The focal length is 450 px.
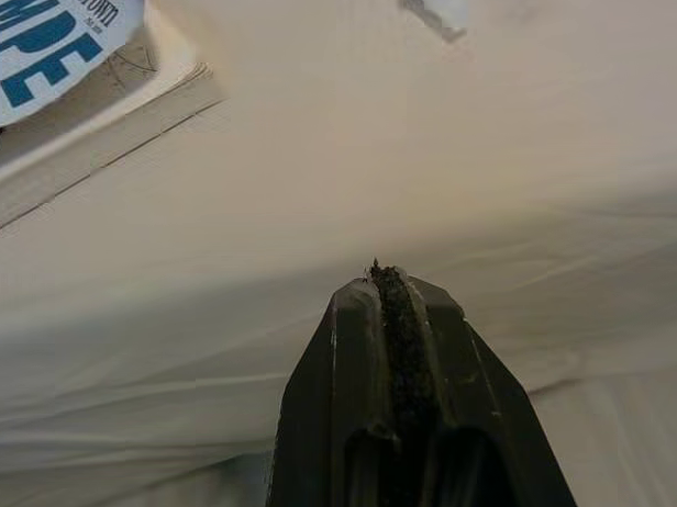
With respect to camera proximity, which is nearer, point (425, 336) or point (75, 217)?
point (425, 336)

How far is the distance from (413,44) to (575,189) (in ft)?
0.276

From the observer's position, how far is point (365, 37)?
182 millimetres

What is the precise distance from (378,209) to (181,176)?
0.071 metres

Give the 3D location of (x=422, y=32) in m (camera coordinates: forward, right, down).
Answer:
(0.181, 0.034, -0.090)

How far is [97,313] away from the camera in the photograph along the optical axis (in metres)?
0.152

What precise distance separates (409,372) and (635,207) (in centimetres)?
13.6

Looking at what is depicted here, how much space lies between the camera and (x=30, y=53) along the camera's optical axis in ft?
0.528

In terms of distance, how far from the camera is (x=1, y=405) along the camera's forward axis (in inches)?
6.90

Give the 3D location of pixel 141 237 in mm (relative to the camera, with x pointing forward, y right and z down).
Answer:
(152, -68, -5)

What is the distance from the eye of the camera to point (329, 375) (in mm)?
68

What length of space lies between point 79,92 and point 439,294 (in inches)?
6.05

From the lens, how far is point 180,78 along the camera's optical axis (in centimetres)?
17.4

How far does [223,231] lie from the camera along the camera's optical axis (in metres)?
0.152

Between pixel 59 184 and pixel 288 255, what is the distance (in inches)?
3.46

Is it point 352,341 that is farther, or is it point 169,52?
point 169,52

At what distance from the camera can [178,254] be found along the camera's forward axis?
0.150m

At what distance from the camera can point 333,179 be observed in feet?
0.511

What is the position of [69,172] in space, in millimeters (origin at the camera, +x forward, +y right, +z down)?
(161, -98, -29)

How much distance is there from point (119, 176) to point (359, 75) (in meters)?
0.098

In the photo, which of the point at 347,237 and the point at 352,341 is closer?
the point at 352,341
